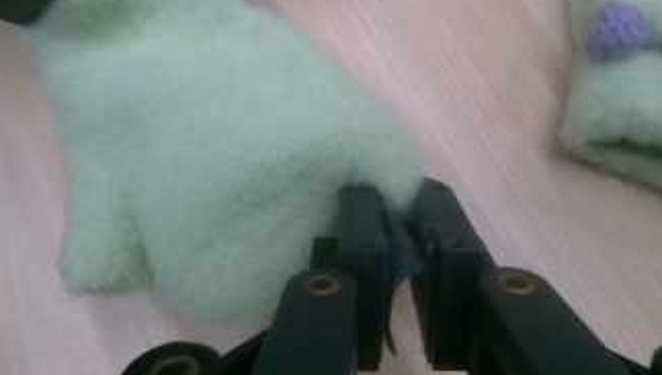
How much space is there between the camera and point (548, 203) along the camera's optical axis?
12.5cm

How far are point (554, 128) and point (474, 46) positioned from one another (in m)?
0.036

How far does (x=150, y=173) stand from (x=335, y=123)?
0.141ft

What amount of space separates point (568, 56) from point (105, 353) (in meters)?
0.161

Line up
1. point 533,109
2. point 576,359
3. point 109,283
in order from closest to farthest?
point 576,359
point 109,283
point 533,109

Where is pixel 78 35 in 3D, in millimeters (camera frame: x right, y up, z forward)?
(-55, 33, 99)

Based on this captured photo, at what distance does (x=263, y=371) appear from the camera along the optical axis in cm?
5.2

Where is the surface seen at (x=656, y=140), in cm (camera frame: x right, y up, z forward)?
(8.5, 1.2, 11.1)

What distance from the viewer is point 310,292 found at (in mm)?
66

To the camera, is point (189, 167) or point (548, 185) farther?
point (548, 185)

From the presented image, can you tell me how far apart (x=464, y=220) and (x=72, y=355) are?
0.341 ft

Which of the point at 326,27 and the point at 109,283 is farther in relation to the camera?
the point at 326,27

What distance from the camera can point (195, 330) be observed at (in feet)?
0.363

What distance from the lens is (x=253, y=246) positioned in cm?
8.4

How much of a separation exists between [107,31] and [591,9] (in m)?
0.130

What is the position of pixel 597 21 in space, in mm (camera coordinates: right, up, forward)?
(74, 46, 120)

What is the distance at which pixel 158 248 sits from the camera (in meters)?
0.085

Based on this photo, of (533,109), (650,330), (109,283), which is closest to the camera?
(109,283)

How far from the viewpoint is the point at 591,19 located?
0.407 feet

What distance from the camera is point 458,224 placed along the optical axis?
0.080 metres

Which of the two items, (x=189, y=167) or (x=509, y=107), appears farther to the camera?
(x=509, y=107)

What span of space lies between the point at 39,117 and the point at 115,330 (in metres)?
0.070

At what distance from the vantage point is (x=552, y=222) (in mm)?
123
